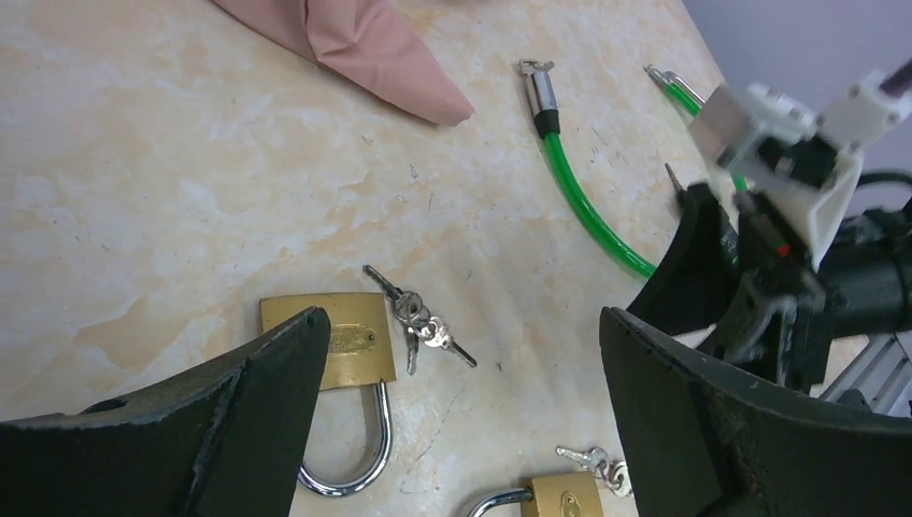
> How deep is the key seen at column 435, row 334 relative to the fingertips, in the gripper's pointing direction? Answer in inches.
~2.6in
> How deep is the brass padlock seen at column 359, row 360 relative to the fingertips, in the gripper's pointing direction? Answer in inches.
~1.4in
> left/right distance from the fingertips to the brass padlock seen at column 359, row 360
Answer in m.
0.054m left
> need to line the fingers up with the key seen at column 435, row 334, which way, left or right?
Left
